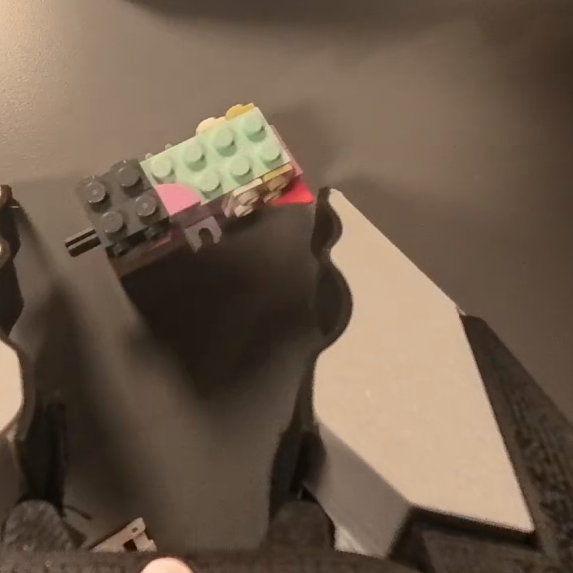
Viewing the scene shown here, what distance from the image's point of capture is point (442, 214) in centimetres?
16.5

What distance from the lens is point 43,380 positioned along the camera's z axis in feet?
0.422

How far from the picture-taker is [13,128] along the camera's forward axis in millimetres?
138

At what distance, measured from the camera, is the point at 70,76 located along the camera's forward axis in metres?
0.145

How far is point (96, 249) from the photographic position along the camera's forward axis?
137 millimetres

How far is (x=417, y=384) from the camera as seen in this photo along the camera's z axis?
0.279 feet

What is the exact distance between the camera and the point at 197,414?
0.137 m
